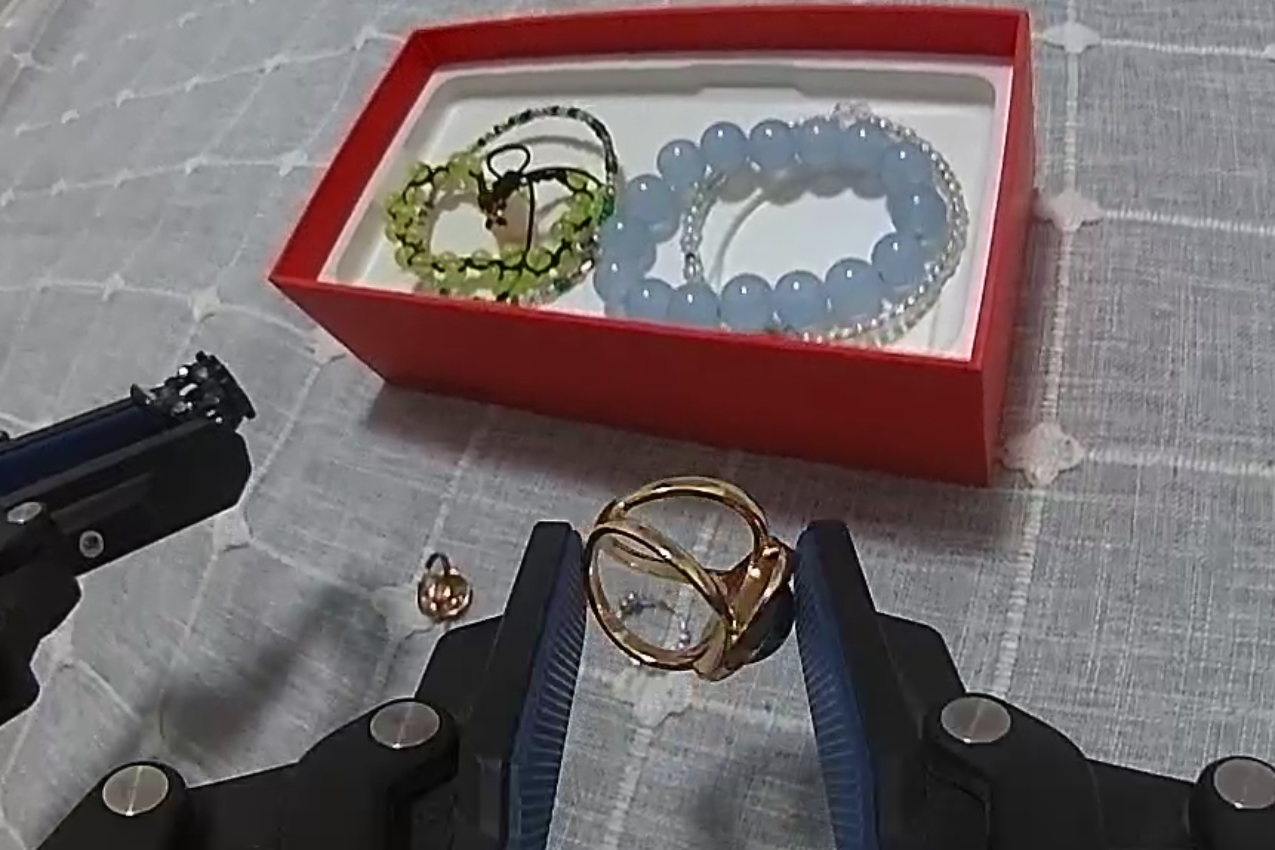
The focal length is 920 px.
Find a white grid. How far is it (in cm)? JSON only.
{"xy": [191, 2], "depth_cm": 49.1}
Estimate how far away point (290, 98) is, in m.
0.367
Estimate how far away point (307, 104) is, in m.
0.360
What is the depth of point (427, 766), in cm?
7.2
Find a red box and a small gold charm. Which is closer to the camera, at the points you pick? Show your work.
Red box: pixel (890, 410), depth ≈ 16.7 cm
Small gold charm: pixel (446, 597), depth ≈ 20.9 cm
Depths: 16.7 < 20.9
Answer: red box
